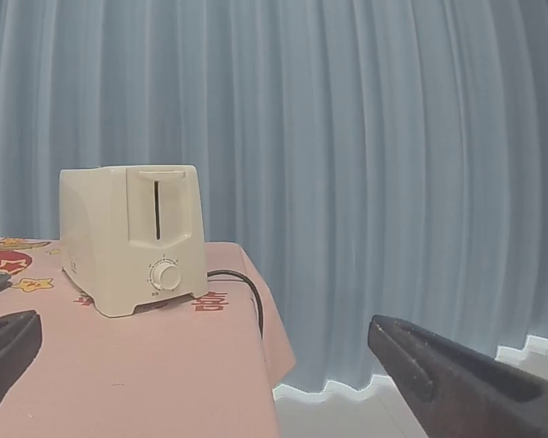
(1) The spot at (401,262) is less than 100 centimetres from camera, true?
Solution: no
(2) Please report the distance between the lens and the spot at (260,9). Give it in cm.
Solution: approx. 114.9 centimetres
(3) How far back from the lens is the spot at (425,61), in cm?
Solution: approx. 128.7 centimetres
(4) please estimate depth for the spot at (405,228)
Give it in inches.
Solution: approx. 53.4 inches
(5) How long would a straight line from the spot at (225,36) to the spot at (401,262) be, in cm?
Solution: approx. 108.4 centimetres
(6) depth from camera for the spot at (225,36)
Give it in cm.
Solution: approx. 116.6 centimetres
